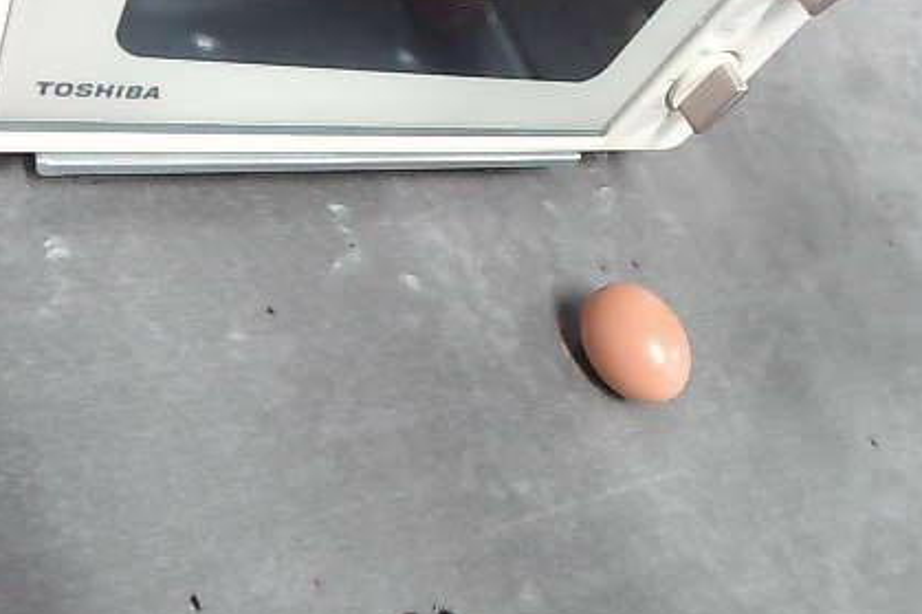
1. Exceeds 10 cm in width: the egg? True or false?
false
2. Need depth of the egg from the camera.
45.0 cm
